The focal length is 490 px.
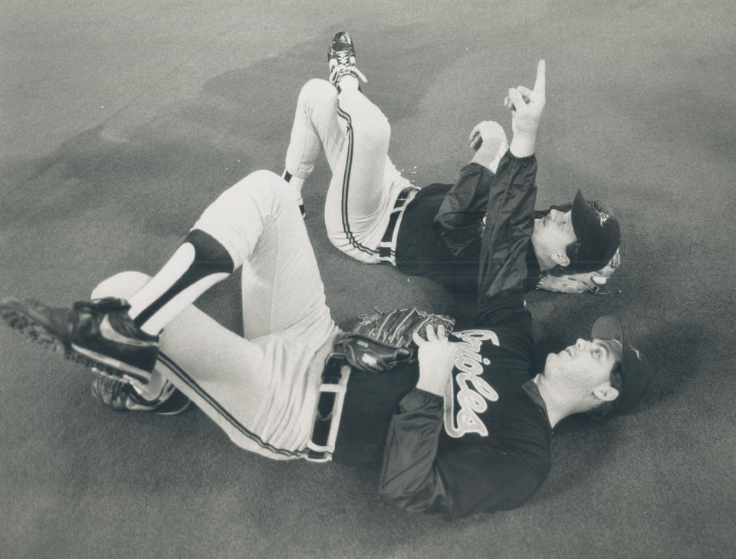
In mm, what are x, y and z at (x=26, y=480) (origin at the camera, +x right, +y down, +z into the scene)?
(-1086, 640, 1556)

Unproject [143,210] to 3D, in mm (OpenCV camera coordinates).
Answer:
(-1022, -313, 2230)

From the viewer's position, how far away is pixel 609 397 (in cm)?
149

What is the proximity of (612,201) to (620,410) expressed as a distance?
1208 millimetres

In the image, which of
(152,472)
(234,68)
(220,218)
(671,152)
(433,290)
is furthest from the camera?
(234,68)

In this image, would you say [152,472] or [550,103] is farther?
[550,103]

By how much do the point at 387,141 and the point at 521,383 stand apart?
37.7 inches

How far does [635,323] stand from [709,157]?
46.6 inches

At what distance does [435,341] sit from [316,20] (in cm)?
297

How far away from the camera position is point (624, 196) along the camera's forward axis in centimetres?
239

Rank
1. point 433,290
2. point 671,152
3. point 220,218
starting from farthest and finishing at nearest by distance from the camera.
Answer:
1. point 671,152
2. point 433,290
3. point 220,218

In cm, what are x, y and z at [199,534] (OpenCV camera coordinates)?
(-52, 79, 152)

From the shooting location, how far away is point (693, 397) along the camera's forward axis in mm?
1802

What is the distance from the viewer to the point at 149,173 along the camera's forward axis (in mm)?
2383

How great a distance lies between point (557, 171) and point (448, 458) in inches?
68.6

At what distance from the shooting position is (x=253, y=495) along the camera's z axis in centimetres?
159

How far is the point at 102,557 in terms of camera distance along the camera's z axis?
1472mm

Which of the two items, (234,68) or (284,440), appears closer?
(284,440)

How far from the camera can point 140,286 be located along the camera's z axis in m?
1.22

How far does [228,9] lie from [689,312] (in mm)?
3511

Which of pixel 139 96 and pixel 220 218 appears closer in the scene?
pixel 220 218

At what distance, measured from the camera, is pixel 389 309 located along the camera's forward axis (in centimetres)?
202

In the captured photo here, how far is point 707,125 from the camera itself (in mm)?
2686
